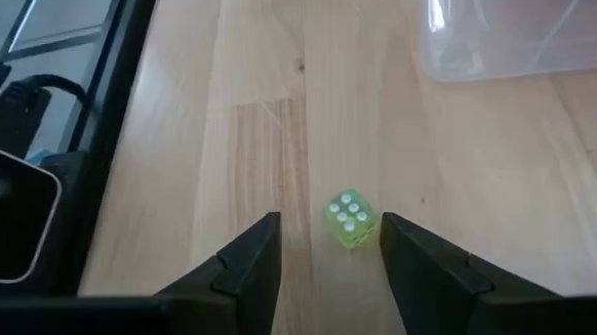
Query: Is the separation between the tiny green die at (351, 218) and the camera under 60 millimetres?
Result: No
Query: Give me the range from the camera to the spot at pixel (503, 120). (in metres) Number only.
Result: 0.120
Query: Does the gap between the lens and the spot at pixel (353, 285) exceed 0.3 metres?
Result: No
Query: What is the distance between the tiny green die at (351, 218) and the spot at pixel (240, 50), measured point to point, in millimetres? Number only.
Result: 102
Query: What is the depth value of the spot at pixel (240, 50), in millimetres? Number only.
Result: 163
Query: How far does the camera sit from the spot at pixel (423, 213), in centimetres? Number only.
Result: 11.1
